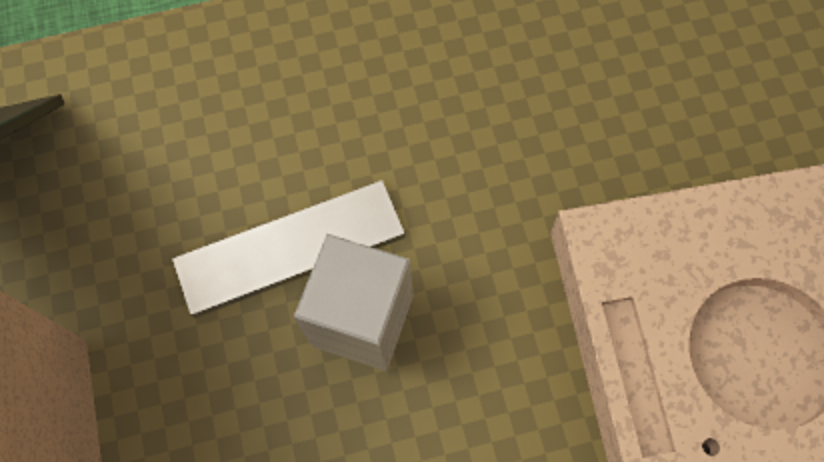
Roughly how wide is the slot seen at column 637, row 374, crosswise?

about 1.1 cm

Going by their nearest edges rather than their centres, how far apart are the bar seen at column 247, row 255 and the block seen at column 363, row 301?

about 0.4 cm

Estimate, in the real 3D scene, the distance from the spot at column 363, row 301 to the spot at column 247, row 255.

about 6.7 cm

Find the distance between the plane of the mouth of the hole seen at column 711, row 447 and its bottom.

about 1.0 cm

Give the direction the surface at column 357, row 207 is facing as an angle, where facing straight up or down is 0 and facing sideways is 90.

about 0°

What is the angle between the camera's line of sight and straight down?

about 21°

